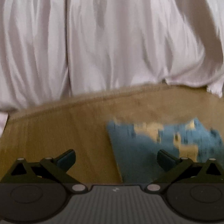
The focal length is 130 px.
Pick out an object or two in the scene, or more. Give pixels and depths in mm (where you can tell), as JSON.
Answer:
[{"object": "pants", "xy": [166, 148]}, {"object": "woven mat", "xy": [63, 131], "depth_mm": 258}]

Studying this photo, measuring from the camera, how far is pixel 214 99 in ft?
1.383

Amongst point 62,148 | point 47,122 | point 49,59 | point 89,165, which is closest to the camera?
point 89,165

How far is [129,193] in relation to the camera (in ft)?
0.166

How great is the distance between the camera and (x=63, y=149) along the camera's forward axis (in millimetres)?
216

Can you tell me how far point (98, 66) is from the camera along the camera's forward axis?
15.02 inches

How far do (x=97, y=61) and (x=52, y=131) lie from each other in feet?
0.813

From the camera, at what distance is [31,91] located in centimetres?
32.7

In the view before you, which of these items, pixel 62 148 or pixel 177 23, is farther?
pixel 177 23

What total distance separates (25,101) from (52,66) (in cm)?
14.0

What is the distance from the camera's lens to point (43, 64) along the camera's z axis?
0.313m

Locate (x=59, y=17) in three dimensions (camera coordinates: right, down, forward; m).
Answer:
(-0.151, -0.271, 0.262)

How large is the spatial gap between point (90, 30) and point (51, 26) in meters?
0.116

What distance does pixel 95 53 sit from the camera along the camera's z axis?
0.354m

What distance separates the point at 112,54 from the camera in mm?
377

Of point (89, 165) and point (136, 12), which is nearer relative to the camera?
point (89, 165)

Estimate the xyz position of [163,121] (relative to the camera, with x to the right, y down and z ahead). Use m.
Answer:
(0.128, 0.022, 0.294)

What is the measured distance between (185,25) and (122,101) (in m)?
0.425
